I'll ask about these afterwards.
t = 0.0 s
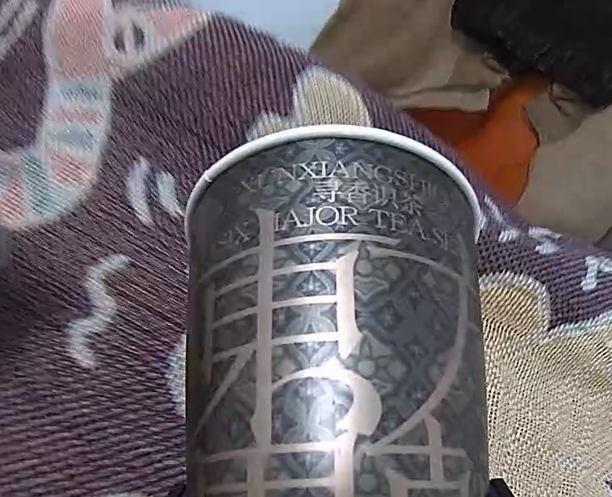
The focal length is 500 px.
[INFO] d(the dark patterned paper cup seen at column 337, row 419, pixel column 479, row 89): 67.3 cm.
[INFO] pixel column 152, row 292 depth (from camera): 18.5 cm.
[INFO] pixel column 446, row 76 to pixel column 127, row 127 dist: 58.0 cm.
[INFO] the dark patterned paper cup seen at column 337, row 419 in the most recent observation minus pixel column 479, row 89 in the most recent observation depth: -57.1 cm.
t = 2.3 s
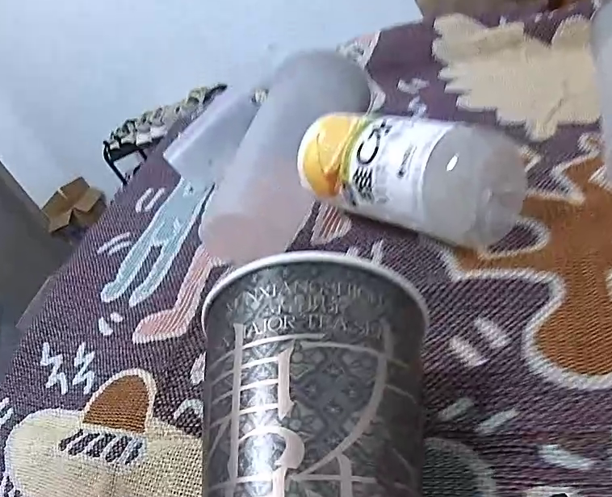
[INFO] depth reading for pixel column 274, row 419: 13.2 cm.
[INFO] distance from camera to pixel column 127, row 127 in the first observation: 23.0 cm.
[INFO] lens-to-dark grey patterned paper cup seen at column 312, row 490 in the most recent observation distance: 11.9 cm.
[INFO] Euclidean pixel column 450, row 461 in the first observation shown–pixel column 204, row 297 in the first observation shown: 6.3 cm.
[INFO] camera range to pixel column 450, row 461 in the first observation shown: 8.5 cm.
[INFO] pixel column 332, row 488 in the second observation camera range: 12.0 cm.
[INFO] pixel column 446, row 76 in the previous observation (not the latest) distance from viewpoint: 69.1 cm.
